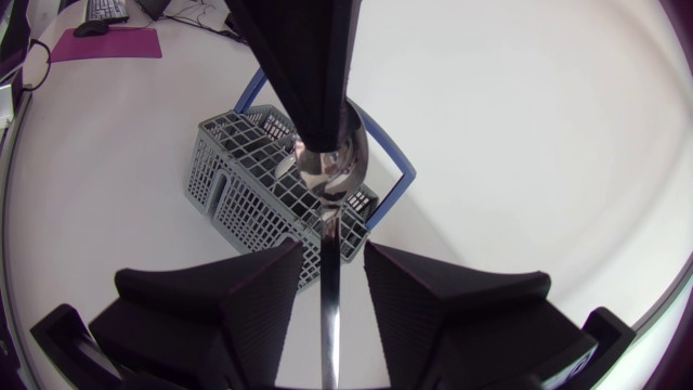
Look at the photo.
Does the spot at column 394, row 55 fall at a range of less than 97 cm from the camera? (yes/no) Yes
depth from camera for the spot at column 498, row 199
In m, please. Around 0.588 m
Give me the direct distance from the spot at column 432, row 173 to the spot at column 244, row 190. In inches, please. Around 23.2 in
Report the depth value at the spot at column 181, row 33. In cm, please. Around 60.4 cm
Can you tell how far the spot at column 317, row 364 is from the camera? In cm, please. Around 24.3 cm
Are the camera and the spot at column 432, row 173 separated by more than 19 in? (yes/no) Yes
